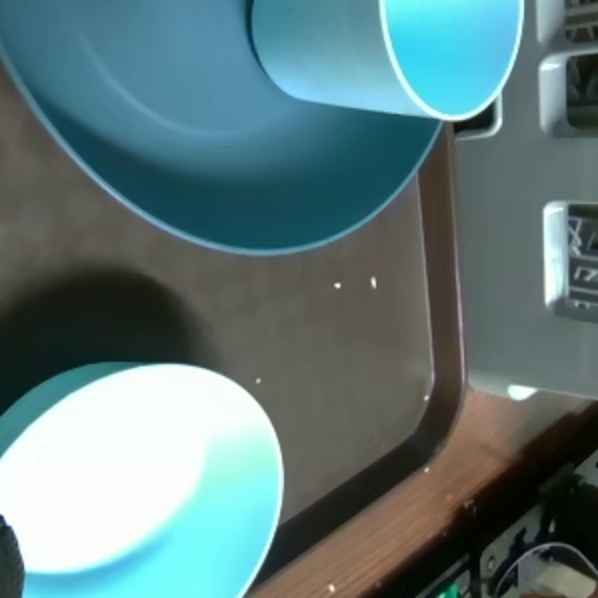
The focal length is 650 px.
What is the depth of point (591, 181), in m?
0.310
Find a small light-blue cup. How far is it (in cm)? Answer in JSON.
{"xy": [385, 27], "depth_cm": 19.5}
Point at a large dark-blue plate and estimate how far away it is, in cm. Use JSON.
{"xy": [255, 171], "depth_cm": 27.2}
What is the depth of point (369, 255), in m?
0.335
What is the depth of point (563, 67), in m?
0.304
